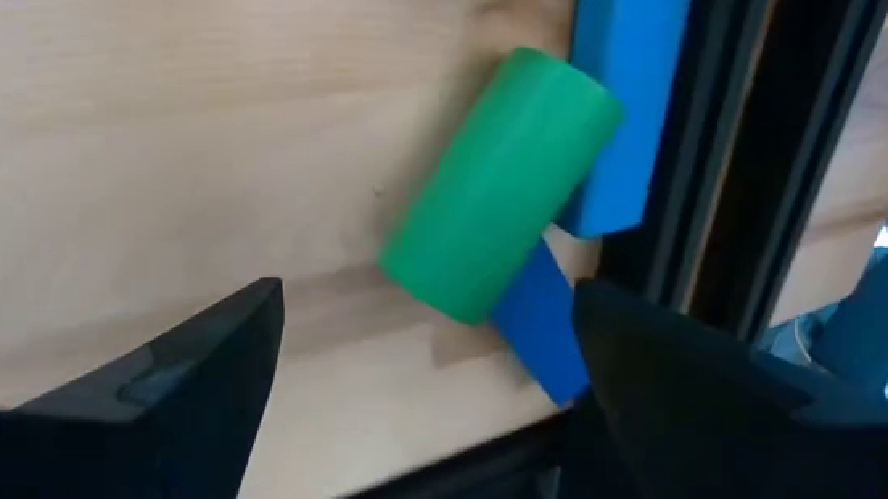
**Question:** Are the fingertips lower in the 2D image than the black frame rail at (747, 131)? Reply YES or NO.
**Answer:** YES.

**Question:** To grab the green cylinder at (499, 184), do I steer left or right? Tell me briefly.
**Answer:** Right, no doubt.

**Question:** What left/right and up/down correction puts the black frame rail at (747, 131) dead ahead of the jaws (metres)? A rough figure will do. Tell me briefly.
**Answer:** Approximately 0.11 metres right and 0.02 metres up.

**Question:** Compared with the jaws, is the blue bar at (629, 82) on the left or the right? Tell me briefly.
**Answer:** Pretty sure it's right.

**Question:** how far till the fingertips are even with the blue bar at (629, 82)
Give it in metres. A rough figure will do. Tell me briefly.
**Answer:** About 0.04 metres along the axis.

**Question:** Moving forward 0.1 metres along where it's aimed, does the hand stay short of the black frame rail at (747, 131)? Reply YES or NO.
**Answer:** NO

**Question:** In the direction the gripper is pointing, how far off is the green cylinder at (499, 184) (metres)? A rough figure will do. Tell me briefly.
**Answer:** About 0.02 metres along the axis.

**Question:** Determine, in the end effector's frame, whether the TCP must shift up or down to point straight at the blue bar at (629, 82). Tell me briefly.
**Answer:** Go up.

